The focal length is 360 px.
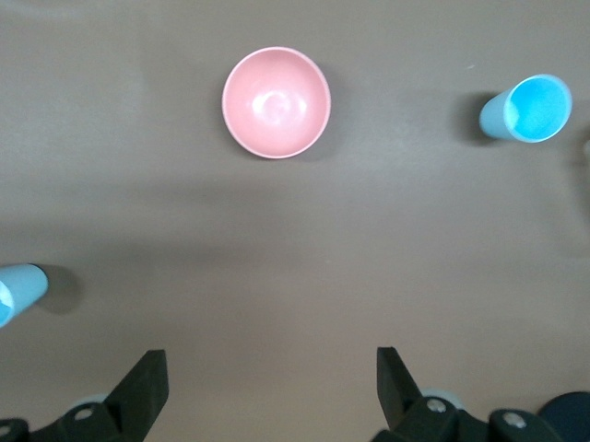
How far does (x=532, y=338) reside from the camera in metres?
0.551

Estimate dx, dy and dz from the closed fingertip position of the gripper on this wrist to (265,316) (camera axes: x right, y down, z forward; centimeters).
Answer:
(-3.8, 8.5, 38.5)

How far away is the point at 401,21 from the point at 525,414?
1.652 ft

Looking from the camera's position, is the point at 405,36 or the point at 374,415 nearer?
the point at 405,36

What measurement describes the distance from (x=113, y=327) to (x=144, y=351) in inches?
2.38

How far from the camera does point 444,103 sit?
1.616 ft

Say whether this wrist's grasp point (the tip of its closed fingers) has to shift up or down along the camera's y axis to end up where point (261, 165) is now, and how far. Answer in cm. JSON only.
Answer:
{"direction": "up", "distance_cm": 14.1}

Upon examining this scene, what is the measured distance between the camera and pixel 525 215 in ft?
1.701

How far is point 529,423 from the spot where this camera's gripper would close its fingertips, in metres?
0.101

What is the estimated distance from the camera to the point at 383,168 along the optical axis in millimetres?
509

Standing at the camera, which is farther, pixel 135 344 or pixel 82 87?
pixel 135 344

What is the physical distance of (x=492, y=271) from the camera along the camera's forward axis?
1.749 ft

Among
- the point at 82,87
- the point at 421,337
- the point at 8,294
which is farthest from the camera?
the point at 421,337

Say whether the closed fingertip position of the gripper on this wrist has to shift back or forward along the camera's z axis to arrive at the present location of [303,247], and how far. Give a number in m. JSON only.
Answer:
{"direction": "forward", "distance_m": 0.366}

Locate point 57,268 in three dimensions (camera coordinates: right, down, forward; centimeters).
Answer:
(-36.5, 7.0, 53.9)

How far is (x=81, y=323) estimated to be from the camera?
0.554 m

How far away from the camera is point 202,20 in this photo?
477mm

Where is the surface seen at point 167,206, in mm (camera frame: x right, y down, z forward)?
(-190, -23, 522)

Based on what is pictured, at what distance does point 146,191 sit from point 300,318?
0.299m

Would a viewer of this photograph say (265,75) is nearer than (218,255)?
Yes

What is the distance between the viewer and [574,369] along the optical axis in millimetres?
559

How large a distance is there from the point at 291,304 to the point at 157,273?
0.209m

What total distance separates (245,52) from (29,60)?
0.979 ft

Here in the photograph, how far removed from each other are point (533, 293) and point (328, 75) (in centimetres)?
44.6

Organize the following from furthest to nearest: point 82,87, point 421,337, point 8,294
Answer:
point 421,337 > point 82,87 > point 8,294

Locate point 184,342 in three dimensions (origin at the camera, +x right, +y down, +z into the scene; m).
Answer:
(-0.176, 0.188, 0.558)

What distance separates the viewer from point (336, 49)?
1.582ft
